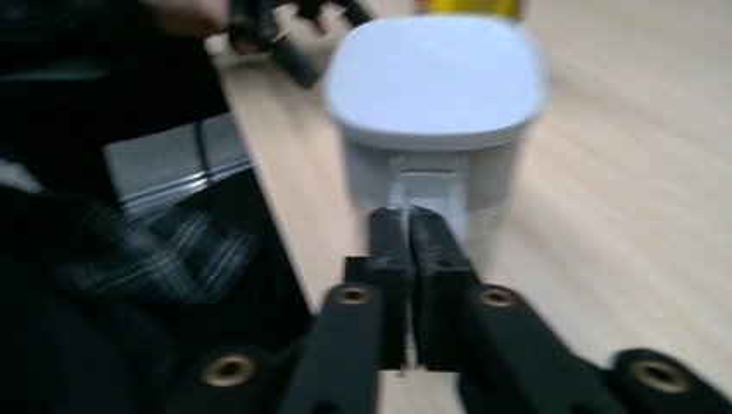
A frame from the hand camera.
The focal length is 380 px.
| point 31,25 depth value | 31.4 cm. |
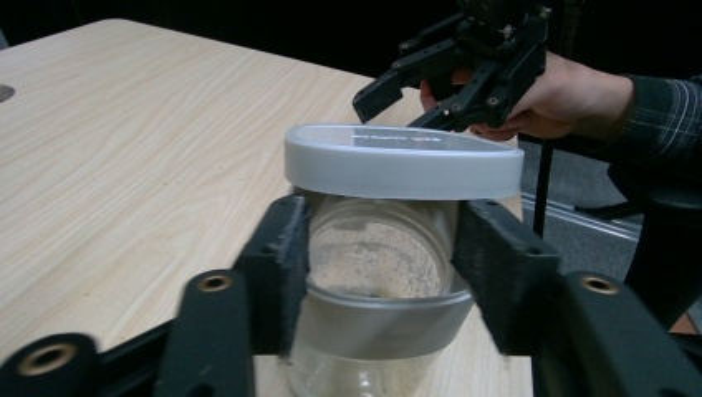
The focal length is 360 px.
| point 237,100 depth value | 39.3 cm. |
